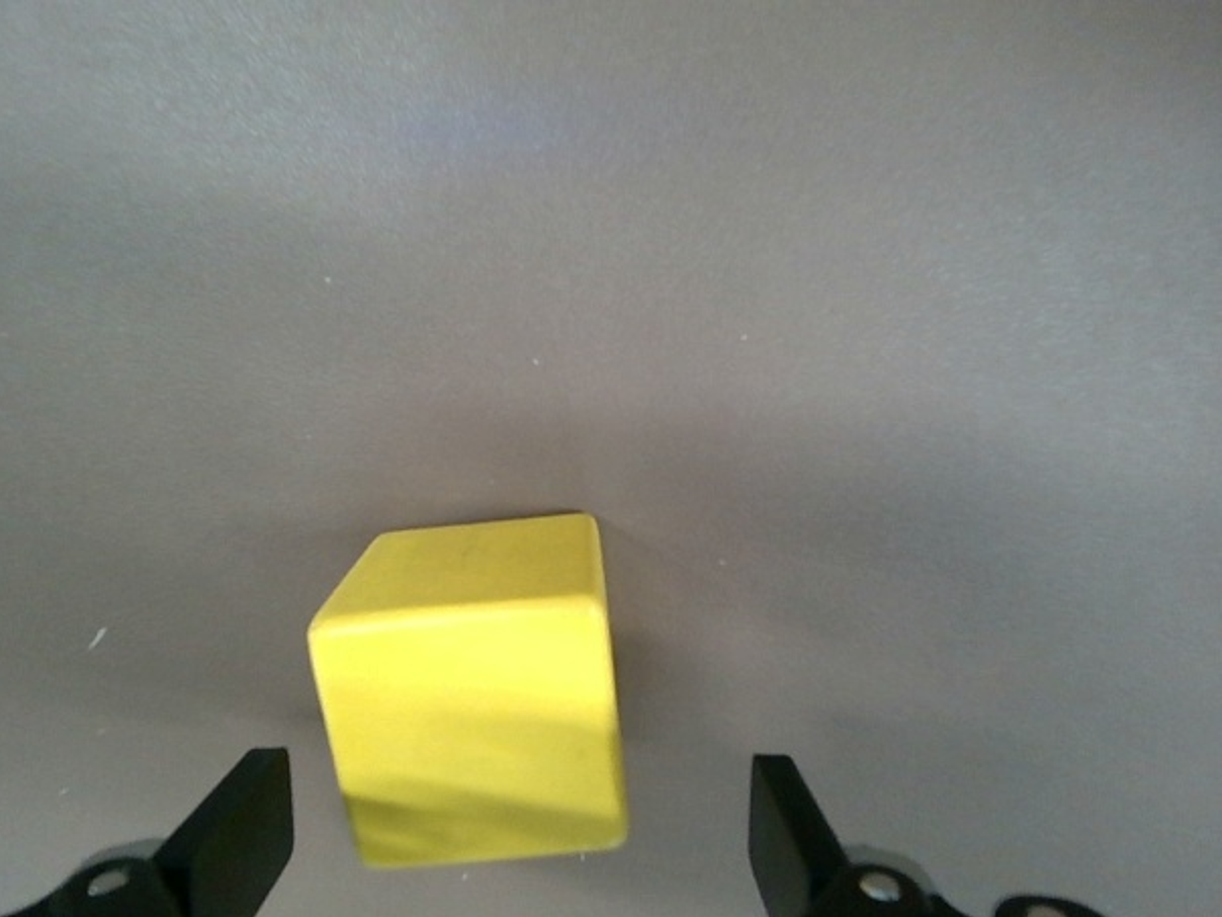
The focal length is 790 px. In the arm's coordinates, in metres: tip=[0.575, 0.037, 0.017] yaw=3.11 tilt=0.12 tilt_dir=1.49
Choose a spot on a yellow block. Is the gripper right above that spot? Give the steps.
Yellow block: pixel (460, 648)
Going straight down, the gripper lands at: (528, 774)
Error right in the image ≈ -0.008 m
Error up in the image ≈ 0.040 m
Image right, in the arm's axes = (cos(yaw), sin(yaw)) = (cos(3.11), sin(3.11)) = (-1.000, 0.032)
Image up, in the arm's axes = (-sin(yaw), cos(yaw)) = (-0.032, -1.000)
Move = error right × image right + error up × image up = -0.008 × (-1.000, 0.032) + 0.040 × (-0.032, -1.000) = (0.007, -0.040) m
Target = tip + move = (0.575, 0.037) + (0.007, -0.040) = (0.582, -0.003) m
Distance to move = √(0.007² + (-0.040)²) = 0.041 m
Lined up (within 0.02 m)? 0.041 ≥ 0.02, so no
